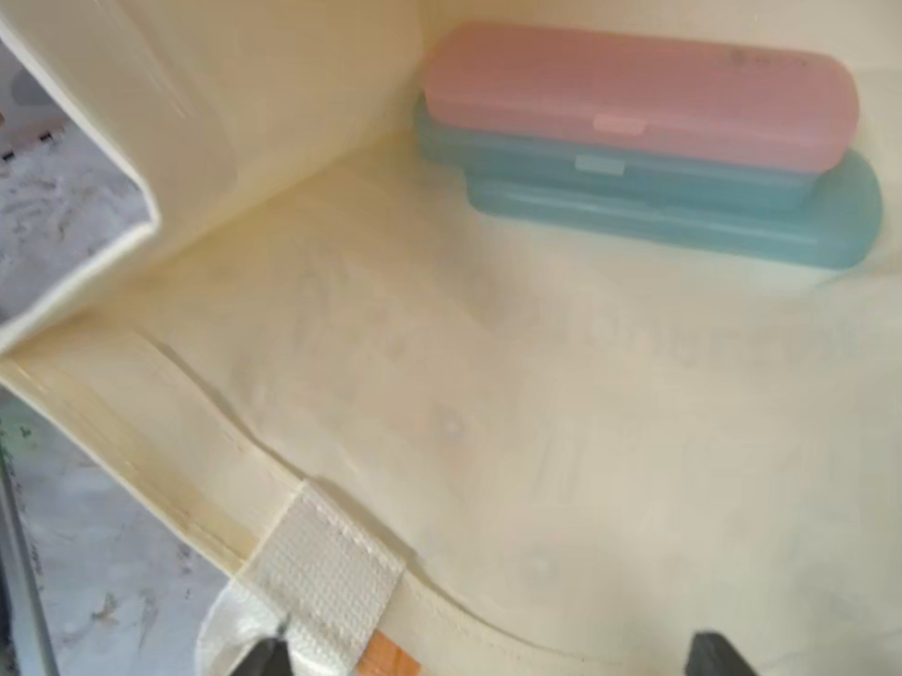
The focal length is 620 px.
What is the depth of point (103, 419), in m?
0.150
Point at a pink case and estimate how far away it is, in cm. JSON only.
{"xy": [754, 106], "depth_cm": 27.8}
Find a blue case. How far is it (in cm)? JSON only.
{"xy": [532, 161], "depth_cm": 31.6}
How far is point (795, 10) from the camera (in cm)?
30.0
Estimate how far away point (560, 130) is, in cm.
29.9
